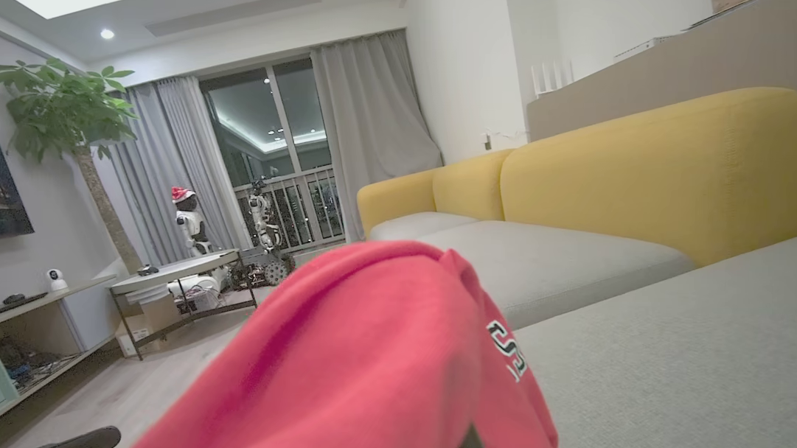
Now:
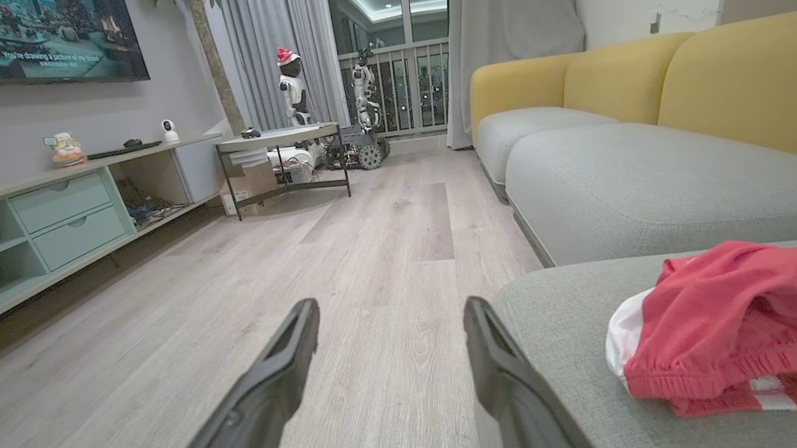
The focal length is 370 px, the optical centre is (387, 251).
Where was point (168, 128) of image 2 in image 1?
[55, 277]
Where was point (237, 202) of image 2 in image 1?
[136, 341]
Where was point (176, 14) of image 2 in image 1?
[63, 168]
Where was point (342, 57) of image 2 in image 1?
[237, 189]
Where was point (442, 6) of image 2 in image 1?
[324, 136]
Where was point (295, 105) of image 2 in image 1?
[194, 236]
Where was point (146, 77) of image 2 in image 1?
[29, 230]
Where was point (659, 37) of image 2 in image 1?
[490, 154]
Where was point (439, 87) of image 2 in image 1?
[332, 204]
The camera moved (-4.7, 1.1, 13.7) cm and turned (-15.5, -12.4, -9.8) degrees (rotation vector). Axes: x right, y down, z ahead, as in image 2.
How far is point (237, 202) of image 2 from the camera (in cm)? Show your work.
Match in image 1: (136, 341)
Lens distortion: small
Corrected for the turn = (136, 341) rotated by (15.5, 12.4, 9.8) degrees = (240, 203)
Shift in x = 240 − 237 = 3 px, too small to triangulate
Estimated depth ≈ 231.6 cm
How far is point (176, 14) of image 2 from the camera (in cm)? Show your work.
Match in image 1: (63, 168)
Lens distortion: small
Corrected for the turn = (63, 168) rotated by (15.5, 12.4, 9.8) degrees = (182, 27)
Shift in y = 27 − 14 = 13 px
Pixels from centre = 27 − 251 = -224 px
Depth = (focal length × move down − pixels from centre × move ahead) / shift = (370 × 1.1 − (-224) × 13.7) / 13 = (407 − (-3068.8)) / 13 = 3475.8 / 13 = 267.4 cm
